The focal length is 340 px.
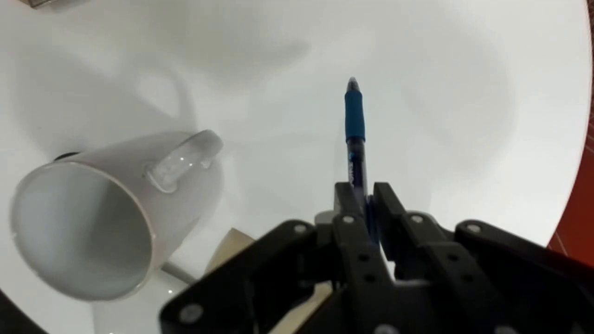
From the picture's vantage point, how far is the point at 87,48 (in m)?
0.284

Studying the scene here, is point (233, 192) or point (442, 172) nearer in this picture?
point (442, 172)

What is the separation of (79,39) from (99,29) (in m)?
0.020

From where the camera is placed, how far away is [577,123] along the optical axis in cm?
27.9

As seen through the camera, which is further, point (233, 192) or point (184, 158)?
point (233, 192)

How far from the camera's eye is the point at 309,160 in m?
0.298

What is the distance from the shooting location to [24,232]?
196 millimetres

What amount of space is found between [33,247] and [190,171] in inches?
3.93

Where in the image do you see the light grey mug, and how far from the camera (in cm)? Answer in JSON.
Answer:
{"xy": [158, 200], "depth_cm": 19.6}

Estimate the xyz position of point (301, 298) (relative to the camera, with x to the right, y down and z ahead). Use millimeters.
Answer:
(0, 46, 121)

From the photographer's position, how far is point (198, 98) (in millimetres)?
289

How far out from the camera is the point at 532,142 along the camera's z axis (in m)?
0.283

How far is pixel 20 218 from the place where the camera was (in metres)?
0.192

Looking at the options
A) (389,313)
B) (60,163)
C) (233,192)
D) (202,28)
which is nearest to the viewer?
(389,313)

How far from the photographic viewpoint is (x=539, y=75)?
27.0 cm

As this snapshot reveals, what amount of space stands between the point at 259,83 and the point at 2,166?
25.8cm

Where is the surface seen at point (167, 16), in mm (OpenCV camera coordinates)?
(-106, -121, 272)

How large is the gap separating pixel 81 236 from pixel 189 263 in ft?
0.418
